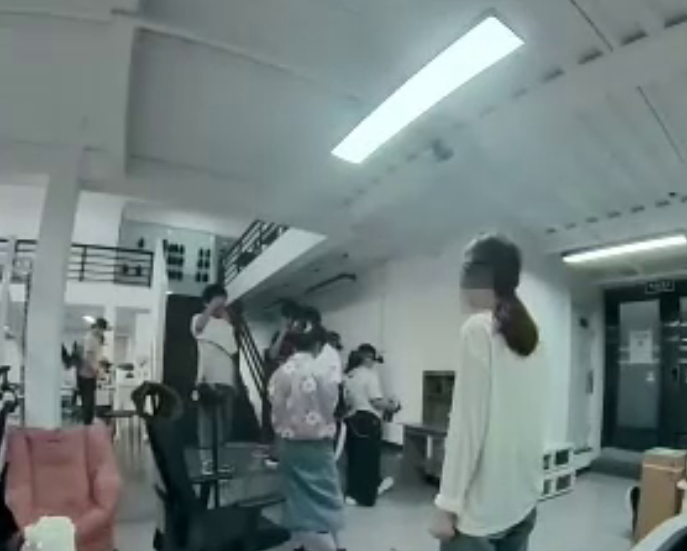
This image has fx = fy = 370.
1. Which is nearer to the camera, would you say: the point at <426, 376> or the point at <579, 65>?
The point at <579, 65>.
2. What's the length of the vector from the point at <426, 376> to the point at <280, 107>?
9.5 ft.
3. How far are the point at <295, 371> and the point at <661, 302> from each other?
15.9 ft.
4. Tell me the distance from the viewpoint to the point at <295, 371>.
6.6 ft.
